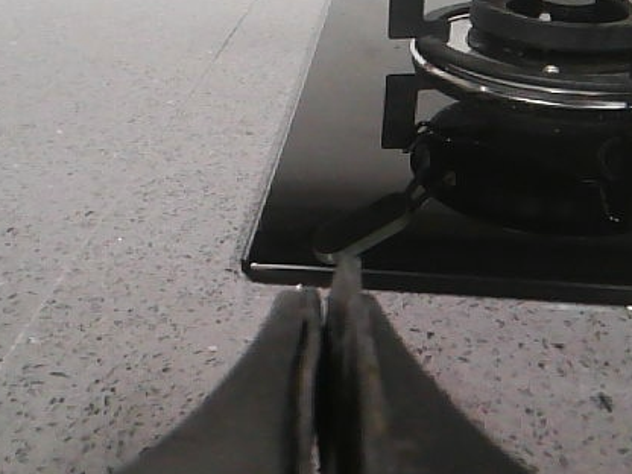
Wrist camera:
Query: The spot at pixel x=280, y=170 closer than 200 mm to the lens?
Result: no
Query: How far does the spot at pixel x=204, y=262 lie from the point of view of this shot? Tell me briefly.
Result: Depth: 262 mm.
Query: Quick one: the spot at pixel x=591, y=336 nearer the lens than the spot at pixel x=527, y=246?
Result: yes
Query: How far do you reckon the spot at pixel x=591, y=336 is from the spot at pixel x=527, y=246? Answer in a sentence.
Result: I get 45 mm.
Query: Work out how far the spot at pixel x=315, y=242 is from the camera's viewpoint. Tell me briefly.
Result: Roughly 265 mm from the viewpoint.
Query: distance the spot at pixel x=87, y=201 and the spot at pixel x=202, y=324
Answer in a sentence.
Result: The distance is about 96 mm.
Query: Give the depth of the spot at pixel x=87, y=201 relative to the camera. Answer in a sentence.
Result: Its depth is about 299 mm.
Query: How far does the camera sit from the spot at pixel x=202, y=324? Tell me briefly.
Result: 233 mm.
